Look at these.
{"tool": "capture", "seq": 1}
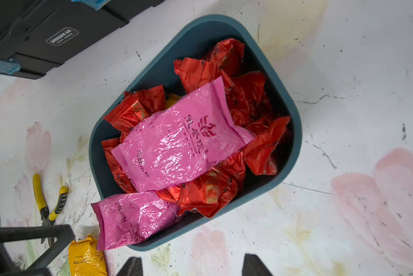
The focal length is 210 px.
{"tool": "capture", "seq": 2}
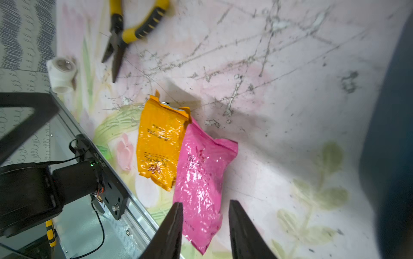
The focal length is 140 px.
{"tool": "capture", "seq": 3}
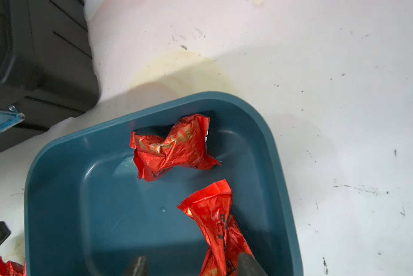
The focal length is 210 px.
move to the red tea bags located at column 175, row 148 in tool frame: 1.4 centimeters left / 0.9 centimeters up / 9.5 centimeters forward
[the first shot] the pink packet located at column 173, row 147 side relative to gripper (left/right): Left
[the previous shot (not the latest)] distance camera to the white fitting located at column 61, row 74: 29.0 centimeters
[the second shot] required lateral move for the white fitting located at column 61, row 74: Left
